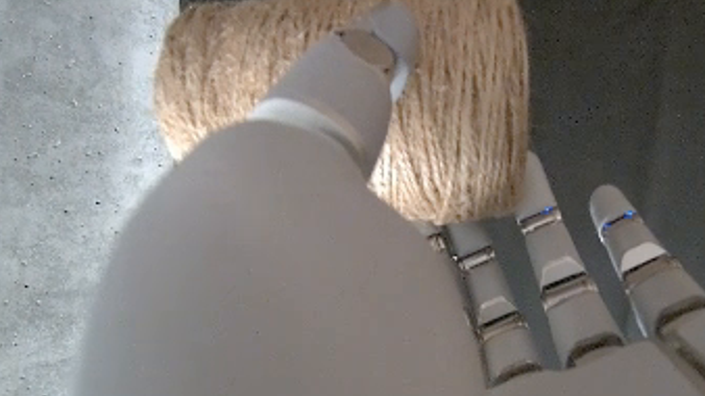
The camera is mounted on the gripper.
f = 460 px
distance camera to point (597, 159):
34.3 centimetres
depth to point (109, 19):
81.4 centimetres
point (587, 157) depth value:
34.9 centimetres
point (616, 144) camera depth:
33.3 centimetres
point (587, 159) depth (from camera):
34.9 centimetres
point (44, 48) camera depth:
76.4 centimetres
